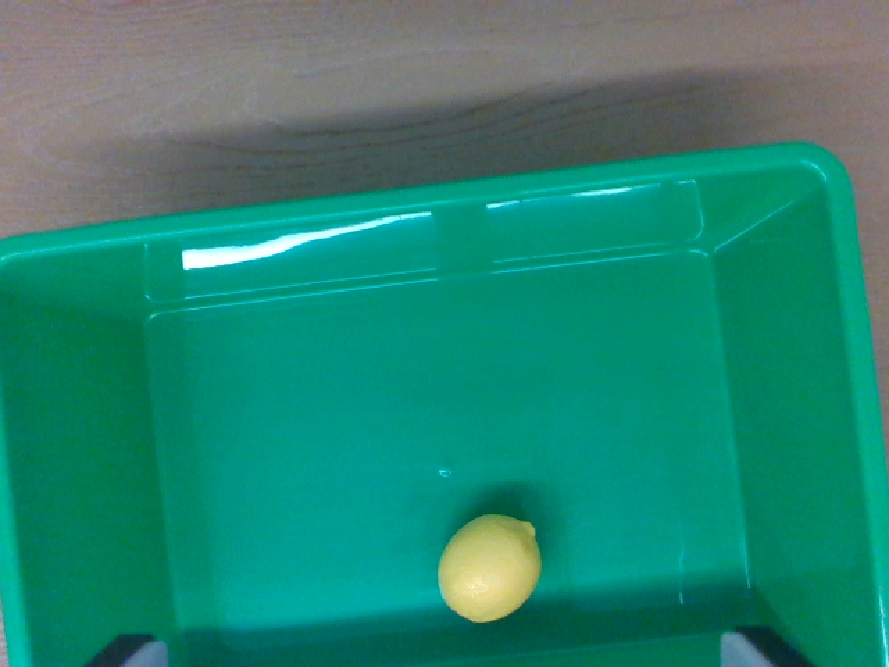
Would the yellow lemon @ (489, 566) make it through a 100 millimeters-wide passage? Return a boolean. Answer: True
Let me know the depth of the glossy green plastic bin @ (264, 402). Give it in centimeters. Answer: ~51.5 centimeters
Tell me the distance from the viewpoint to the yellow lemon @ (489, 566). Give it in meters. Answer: ~0.459 meters
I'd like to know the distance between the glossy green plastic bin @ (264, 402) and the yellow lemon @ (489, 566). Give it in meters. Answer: ~0.168 meters
